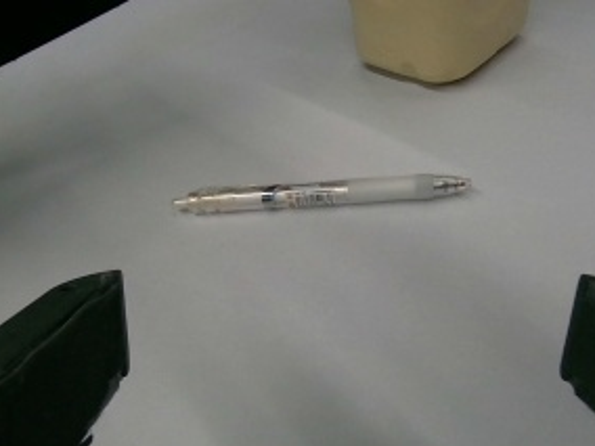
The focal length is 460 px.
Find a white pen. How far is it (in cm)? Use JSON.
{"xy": [415, 187], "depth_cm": 20.3}
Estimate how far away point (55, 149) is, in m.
0.33
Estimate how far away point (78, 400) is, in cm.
6.9
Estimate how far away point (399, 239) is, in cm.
19.5
